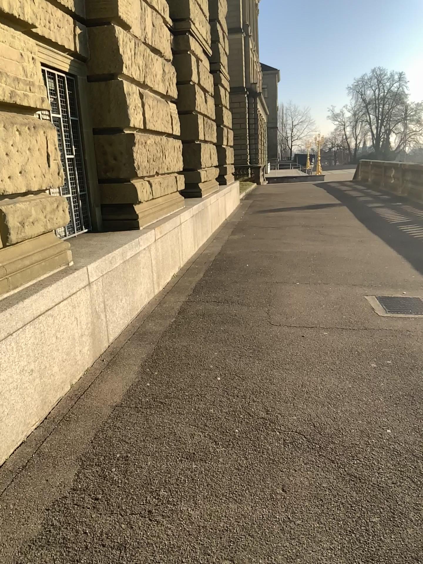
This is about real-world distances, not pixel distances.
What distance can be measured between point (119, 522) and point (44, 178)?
6.76 feet

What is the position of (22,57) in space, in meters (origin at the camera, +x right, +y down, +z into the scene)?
(-1.12, -1.30, 2.78)

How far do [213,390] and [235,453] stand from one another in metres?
0.68

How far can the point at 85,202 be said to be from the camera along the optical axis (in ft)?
16.0

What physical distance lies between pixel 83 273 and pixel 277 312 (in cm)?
196

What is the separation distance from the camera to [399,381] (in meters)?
3.07

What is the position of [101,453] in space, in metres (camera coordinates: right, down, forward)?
(-0.56, 0.91, 2.39)

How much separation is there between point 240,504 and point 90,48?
14.4ft

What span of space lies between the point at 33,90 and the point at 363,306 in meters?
3.37

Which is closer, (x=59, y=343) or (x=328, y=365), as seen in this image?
(x=59, y=343)

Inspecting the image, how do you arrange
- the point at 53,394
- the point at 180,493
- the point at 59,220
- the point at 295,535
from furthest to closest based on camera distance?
the point at 59,220
the point at 53,394
the point at 180,493
the point at 295,535

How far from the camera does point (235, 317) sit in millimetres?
4316

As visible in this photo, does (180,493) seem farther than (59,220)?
No

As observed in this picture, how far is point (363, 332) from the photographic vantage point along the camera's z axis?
12.8 feet

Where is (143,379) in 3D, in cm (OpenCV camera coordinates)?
(-46, 70, 319)

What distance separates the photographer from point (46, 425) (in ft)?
8.62

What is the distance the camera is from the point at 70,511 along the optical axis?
2.01 m

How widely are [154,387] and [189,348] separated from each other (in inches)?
26.3

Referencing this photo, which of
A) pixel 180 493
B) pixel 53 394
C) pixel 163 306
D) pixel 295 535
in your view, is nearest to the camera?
pixel 295 535

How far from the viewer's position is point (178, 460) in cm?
234

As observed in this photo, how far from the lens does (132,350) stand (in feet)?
12.0

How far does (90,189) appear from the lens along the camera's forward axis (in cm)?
489

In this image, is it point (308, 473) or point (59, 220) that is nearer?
point (308, 473)
